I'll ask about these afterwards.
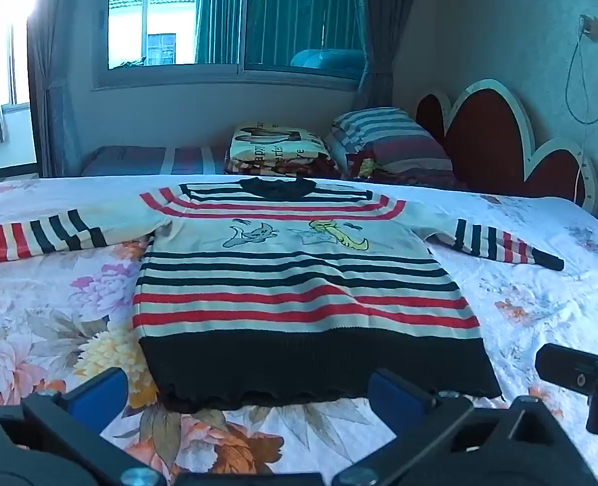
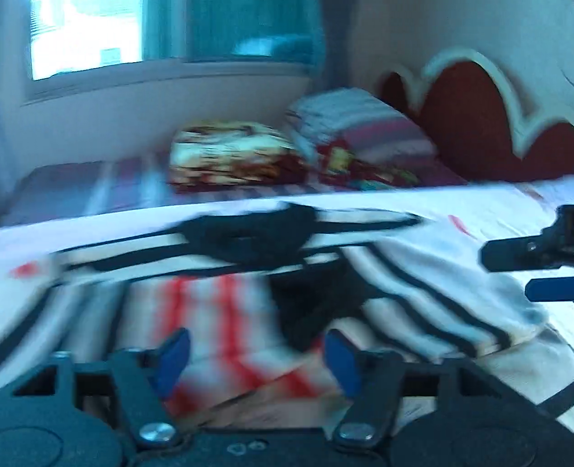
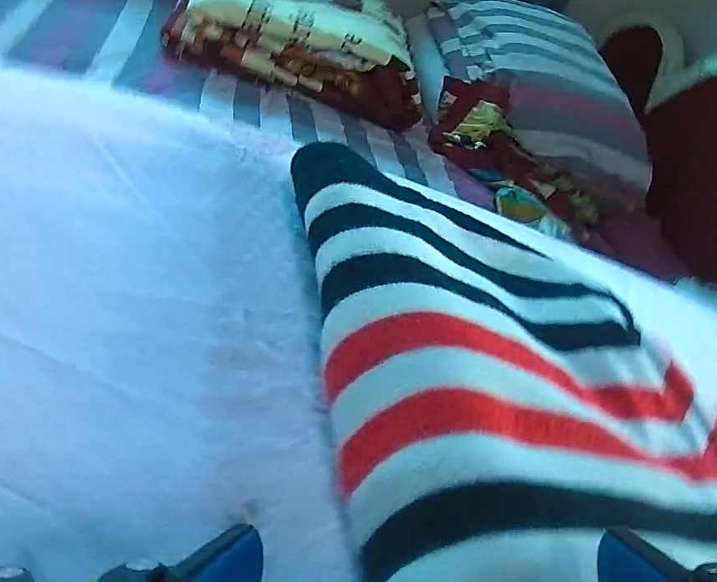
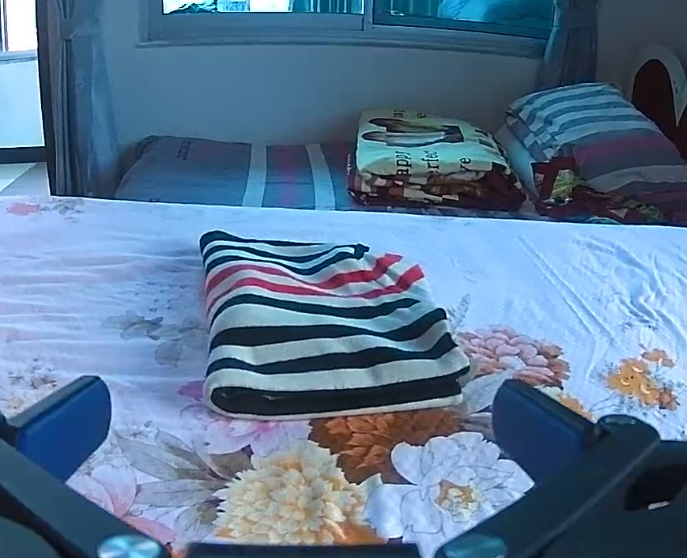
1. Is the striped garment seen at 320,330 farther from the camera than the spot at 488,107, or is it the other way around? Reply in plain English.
Looks like the spot at 488,107.
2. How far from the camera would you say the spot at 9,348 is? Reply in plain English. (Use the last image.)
493 mm from the camera.
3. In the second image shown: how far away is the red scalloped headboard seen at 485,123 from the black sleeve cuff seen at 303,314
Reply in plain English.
They're about 1463 mm apart.
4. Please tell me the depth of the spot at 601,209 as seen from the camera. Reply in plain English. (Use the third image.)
Approximately 1325 mm.
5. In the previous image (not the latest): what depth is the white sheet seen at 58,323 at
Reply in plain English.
Looks like 195 mm.
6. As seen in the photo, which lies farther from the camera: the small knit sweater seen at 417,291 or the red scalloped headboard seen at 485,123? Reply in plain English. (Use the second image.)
The red scalloped headboard, by depth.
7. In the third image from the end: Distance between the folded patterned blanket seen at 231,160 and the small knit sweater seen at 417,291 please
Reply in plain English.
1001 mm or so.
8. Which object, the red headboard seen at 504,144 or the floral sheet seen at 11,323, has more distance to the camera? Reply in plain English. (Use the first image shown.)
The red headboard, it's more distant.
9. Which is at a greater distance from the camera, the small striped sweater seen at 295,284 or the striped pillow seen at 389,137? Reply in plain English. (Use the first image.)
I think the striped pillow.
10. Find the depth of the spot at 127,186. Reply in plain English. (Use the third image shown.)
The camera is 264 mm from the spot at 127,186.
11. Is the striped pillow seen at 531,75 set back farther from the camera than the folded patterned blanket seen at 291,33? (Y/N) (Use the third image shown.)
Y
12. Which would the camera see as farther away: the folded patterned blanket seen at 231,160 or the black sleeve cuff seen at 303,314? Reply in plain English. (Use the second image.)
The folded patterned blanket, I'd say.
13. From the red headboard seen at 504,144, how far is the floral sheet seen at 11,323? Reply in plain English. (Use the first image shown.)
The distance is about 1935 mm.
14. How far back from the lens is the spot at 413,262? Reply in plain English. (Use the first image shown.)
Looks like 562 mm.
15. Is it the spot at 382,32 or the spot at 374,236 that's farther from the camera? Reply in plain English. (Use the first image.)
I think the spot at 382,32.
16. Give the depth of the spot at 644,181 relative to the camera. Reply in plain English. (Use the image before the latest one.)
Around 1292 mm.
